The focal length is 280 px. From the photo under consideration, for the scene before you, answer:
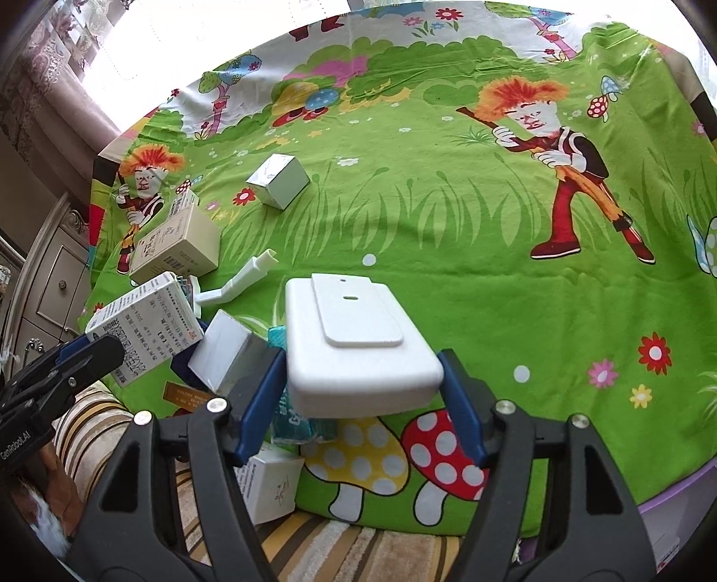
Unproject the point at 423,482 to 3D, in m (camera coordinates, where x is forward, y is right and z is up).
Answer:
(0.114, 0.032, -0.108)

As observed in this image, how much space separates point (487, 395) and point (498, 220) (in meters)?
0.138

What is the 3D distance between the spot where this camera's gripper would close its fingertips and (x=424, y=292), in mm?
61

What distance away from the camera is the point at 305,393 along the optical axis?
0.088 metres

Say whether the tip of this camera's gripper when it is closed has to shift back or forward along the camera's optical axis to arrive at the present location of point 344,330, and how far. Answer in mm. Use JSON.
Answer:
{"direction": "back", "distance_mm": 18}

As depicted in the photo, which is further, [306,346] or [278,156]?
[278,156]

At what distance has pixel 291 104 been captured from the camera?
1.220 feet

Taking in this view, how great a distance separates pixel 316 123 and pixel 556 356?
0.382 m

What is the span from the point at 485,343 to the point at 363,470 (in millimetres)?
100

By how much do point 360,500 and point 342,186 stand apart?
9.62 inches

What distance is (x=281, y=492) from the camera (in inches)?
4.34

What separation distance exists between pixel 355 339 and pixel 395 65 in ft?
1.310

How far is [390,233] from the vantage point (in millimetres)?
198

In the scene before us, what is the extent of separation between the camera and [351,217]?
0.216m

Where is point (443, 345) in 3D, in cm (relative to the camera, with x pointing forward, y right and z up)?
(14.9, 4.6, -3.8)

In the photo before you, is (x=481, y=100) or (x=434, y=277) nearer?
(x=434, y=277)

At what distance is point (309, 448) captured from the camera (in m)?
0.139

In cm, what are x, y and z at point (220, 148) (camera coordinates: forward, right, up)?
(39.4, -24.7, 22.4)

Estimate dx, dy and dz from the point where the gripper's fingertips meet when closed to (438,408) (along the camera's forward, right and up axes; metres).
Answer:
(0.004, 0.039, -0.033)

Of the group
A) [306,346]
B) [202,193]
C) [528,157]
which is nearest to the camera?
[306,346]

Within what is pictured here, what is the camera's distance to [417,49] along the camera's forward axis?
0.300m

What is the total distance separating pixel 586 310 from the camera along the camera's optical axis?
12.7 centimetres

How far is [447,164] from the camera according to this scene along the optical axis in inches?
8.72

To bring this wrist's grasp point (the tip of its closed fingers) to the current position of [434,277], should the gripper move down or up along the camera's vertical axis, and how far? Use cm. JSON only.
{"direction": "up", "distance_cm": 3.7}

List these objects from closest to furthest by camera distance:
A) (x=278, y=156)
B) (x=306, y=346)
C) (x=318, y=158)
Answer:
(x=306, y=346), (x=278, y=156), (x=318, y=158)

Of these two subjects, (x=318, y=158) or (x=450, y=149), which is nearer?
(x=450, y=149)

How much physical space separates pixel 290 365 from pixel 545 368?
0.132 m
